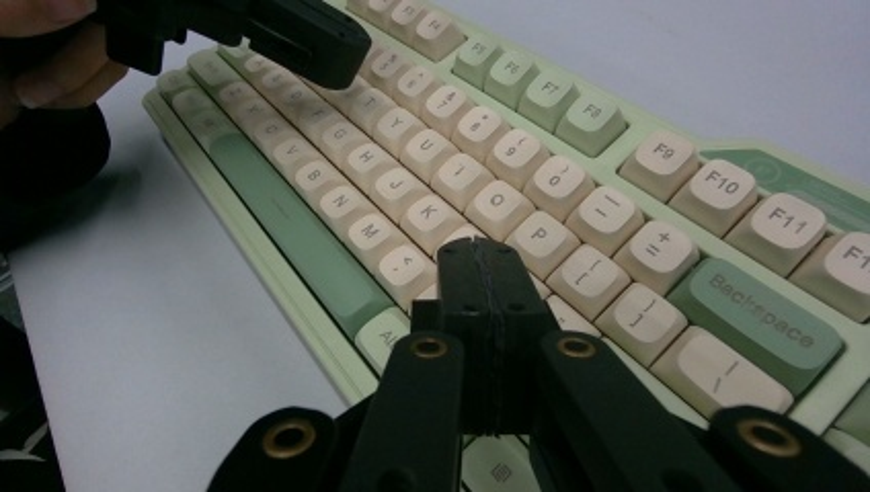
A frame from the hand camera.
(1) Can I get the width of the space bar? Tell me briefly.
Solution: Looks like 1.6 cm.
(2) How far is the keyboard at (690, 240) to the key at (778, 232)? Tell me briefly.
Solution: I get 2.2 cm.
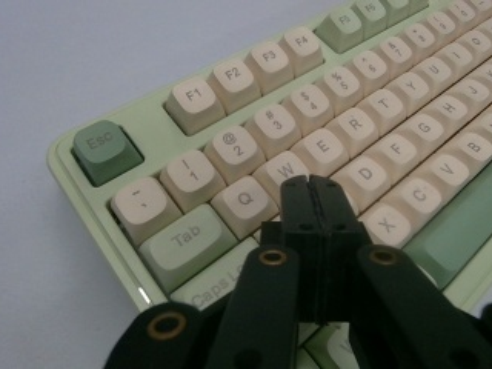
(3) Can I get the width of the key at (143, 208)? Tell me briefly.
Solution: Looks like 1.6 cm.
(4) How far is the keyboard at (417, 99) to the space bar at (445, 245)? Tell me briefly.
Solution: I get 6.8 cm.
